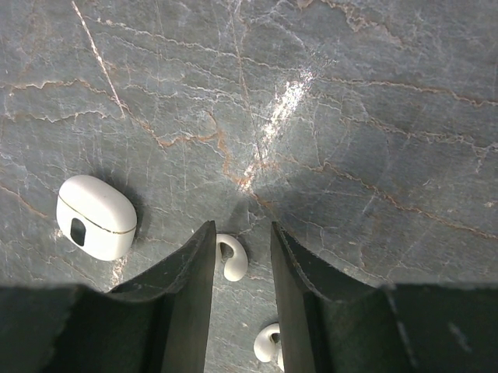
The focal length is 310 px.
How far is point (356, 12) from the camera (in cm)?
11.5
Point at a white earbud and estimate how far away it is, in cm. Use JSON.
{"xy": [265, 346], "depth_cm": 16.3}
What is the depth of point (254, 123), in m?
0.143
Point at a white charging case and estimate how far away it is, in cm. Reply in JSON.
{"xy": [96, 217], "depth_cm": 17.0}
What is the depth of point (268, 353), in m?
0.163
